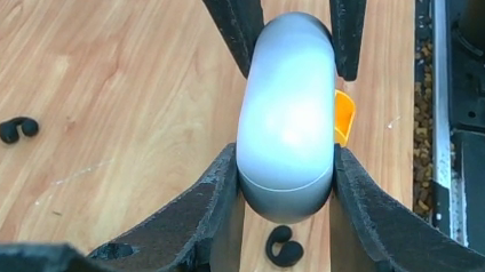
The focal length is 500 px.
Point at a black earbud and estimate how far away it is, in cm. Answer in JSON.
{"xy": [289, 254], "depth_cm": 31.7}
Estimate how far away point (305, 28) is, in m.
0.137
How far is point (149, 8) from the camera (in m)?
0.455
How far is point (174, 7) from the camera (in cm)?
45.8
